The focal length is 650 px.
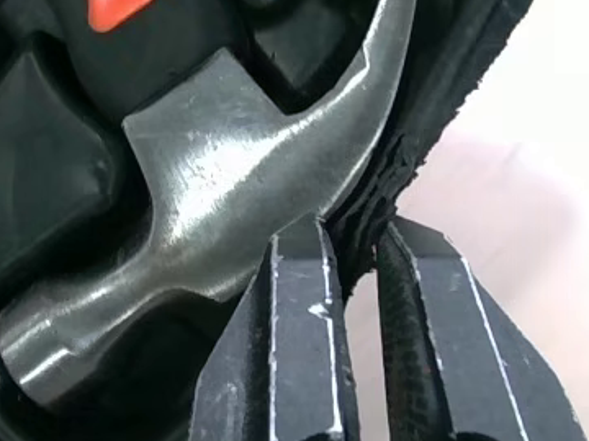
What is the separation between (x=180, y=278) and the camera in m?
0.11

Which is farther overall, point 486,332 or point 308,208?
point 308,208

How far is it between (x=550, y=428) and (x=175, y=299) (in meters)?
0.06

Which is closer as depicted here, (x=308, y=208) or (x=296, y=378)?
(x=296, y=378)

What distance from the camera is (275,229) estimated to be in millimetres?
103

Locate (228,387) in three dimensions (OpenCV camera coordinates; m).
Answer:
(-0.007, 0.017, 0.066)

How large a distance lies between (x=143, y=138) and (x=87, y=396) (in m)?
0.05

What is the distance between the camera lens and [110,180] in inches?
4.33

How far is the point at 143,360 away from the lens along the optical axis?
115 mm

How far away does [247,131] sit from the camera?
103 mm

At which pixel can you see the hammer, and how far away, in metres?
[213,201], 0.104 metres

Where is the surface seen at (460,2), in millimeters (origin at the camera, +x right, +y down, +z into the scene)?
(26, -34, 98)

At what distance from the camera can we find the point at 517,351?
0.224ft

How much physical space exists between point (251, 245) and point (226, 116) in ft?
0.07

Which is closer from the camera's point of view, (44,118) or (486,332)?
(486,332)

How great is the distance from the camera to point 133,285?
0.352 ft

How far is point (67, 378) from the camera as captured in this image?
111 mm
